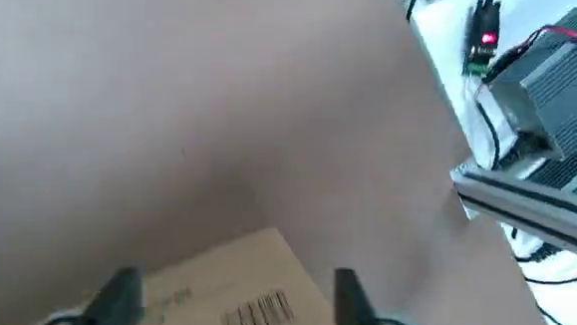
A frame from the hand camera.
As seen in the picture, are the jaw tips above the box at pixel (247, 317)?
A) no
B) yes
B)

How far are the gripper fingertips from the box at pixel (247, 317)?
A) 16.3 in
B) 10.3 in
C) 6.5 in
C)

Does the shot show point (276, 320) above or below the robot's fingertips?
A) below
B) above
A)

